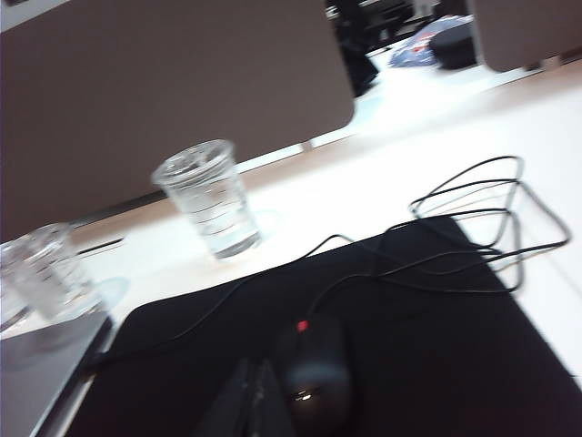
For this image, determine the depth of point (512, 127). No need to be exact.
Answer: 51 cm
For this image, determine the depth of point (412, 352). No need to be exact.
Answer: 28 cm
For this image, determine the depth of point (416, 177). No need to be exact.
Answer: 49 cm
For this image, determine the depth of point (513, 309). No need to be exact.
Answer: 28 cm
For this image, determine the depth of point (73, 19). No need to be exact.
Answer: 60 cm
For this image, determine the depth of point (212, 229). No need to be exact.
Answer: 46 cm
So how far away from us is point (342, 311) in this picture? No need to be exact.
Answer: 34 cm
